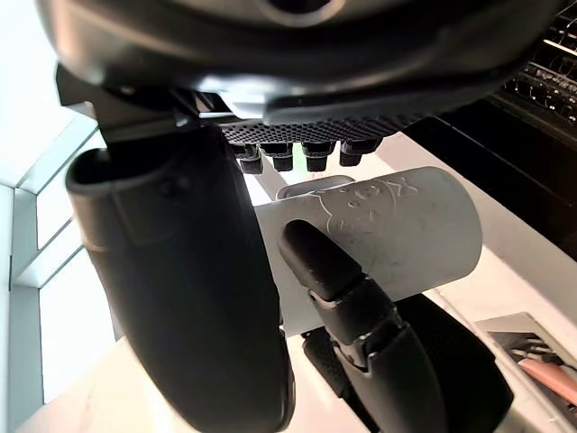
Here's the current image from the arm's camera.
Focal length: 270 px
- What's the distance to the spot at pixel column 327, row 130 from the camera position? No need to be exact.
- Estimated at 3 inches.
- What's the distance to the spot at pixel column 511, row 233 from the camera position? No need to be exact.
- Estimated at 10 inches.
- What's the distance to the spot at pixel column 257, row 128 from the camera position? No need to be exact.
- Estimated at 3 inches.
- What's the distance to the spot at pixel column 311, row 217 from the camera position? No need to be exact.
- Estimated at 5 inches.
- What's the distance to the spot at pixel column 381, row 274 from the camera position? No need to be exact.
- Estimated at 5 inches.
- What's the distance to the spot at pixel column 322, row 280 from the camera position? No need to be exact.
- Estimated at 4 inches.
